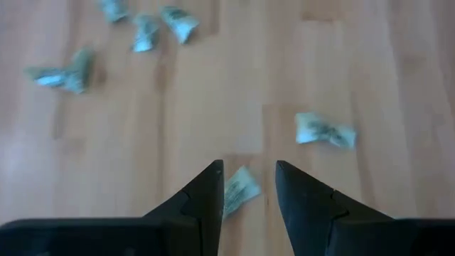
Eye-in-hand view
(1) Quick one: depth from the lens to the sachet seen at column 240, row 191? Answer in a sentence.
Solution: The distance between the lens and the sachet seen at column 240, row 191 is 21.3 centimeters.
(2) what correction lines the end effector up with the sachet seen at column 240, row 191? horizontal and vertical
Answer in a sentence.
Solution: Pointing the fingers straight at the sachet seen at column 240, row 191 calls for a shift of 0.0 centimeters left and 7.1 centimeters down.
